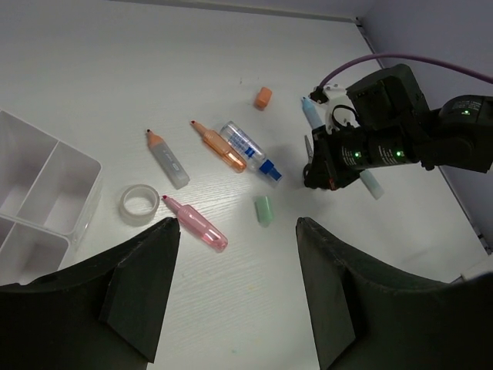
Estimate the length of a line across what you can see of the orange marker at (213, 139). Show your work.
True size ≈ 11.6 cm
Edges: (193, 120), (243, 169)
Size in the image = sqrt((243 - 193)^2 + (169 - 120)^2) = 70 px
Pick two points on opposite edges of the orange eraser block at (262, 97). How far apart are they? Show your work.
True size ≈ 4.4 cm
Edges: (258, 108), (267, 88)
Size in the image = sqrt((267 - 258)^2 + (108 - 88)^2) = 22 px
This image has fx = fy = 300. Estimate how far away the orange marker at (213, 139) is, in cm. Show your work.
Depth = focal length * true size / size in the image = 300 * 11.6 / 70 = 49.7 cm
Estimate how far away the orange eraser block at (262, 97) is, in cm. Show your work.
Depth = focal length * true size / size in the image = 300 * 4.4 / 22 = 60.0 cm
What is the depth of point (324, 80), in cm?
47.1
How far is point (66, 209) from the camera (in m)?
0.378
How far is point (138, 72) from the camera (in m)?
0.502
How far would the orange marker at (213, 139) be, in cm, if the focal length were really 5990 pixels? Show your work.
Depth = focal length * true size / size in the image = 5990 * 11.6 / 70 = 992.6 cm
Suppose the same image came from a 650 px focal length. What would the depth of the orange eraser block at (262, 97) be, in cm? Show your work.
Depth = focal length * true size / size in the image = 650 * 4.4 / 22 = 130.0 cm
